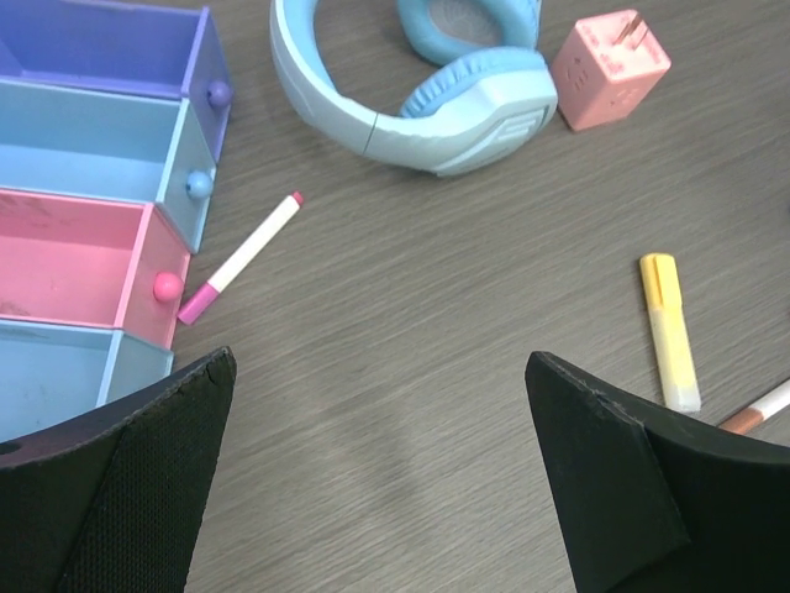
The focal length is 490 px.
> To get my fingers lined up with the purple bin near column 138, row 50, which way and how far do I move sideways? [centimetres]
Taken left-right from the claw, the purple bin near column 138, row 50 is located 18cm left.
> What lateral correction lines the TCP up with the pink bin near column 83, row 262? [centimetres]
With respect to the gripper tips, the lateral displacement of the pink bin near column 83, row 262 is 21cm left.
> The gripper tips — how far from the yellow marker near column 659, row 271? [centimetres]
Straight-line range from the fingertips to the yellow marker near column 659, row 271: 29cm.
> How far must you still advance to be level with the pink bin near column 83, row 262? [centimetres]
The approach depth from the fingertips to the pink bin near column 83, row 262 is about 15cm.
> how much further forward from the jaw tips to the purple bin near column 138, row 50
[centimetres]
The along-axis distance from the fingertips to the purple bin near column 138, row 50 works out to 29cm.
